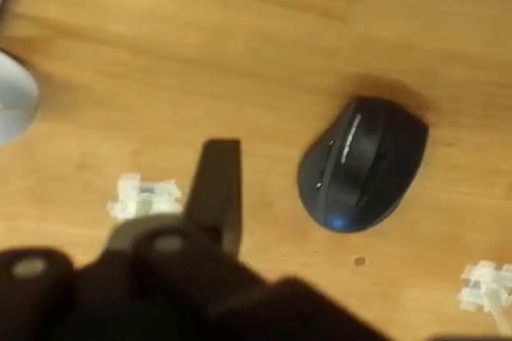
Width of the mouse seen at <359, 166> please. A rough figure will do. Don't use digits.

six centimetres

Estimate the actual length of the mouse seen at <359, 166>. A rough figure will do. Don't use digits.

nine centimetres

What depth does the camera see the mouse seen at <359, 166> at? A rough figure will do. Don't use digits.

forty-seven centimetres

